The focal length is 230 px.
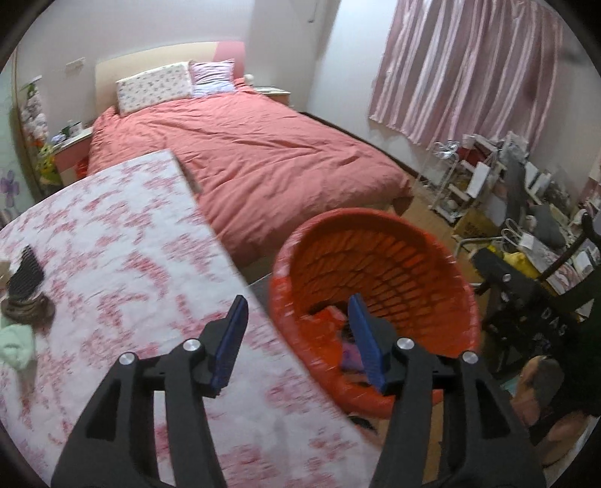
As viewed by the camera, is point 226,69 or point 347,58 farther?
point 347,58

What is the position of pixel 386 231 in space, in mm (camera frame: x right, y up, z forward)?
(135, 23, 340)

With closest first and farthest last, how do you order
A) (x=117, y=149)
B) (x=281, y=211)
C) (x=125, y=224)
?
(x=125, y=224) < (x=281, y=211) < (x=117, y=149)

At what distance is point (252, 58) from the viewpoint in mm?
1845

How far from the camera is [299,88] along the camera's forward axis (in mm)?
2518

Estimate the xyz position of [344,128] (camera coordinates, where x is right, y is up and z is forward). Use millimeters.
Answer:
(559, 1477, 2598)

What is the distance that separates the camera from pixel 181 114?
123.9cm

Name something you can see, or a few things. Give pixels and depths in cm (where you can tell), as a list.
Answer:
- pale green wad [15, 345]
- orange basket [379, 228]: 33.9 cm
- bench [124, 285]: 17.4 cm

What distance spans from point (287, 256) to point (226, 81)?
220.7cm

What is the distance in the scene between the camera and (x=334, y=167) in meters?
0.914

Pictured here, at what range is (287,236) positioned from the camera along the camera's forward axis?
682 mm

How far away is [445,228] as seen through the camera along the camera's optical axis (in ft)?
5.379

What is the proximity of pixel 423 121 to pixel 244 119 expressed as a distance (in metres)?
1.658

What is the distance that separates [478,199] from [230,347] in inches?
76.92

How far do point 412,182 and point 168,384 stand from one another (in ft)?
7.938

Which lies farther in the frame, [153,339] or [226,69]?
[226,69]

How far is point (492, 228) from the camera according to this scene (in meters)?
1.328

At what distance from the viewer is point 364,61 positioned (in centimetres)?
191.8
